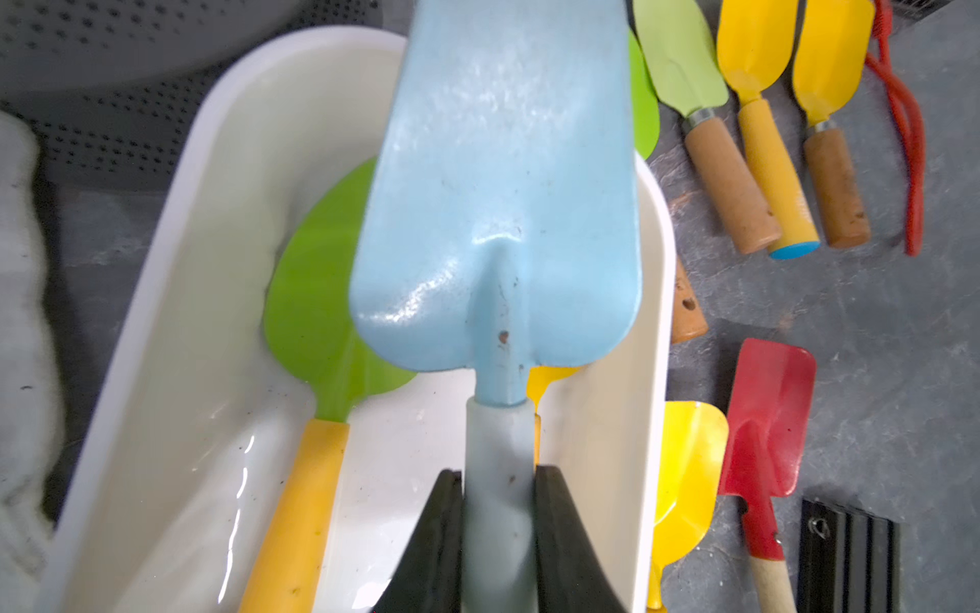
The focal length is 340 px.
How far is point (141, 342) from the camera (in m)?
0.084
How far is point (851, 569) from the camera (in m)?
0.210
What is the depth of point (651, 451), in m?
0.125
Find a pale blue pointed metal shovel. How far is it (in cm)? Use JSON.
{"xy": [495, 282], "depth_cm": 7.9}
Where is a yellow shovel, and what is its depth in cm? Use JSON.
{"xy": [828, 65], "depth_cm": 26.1}
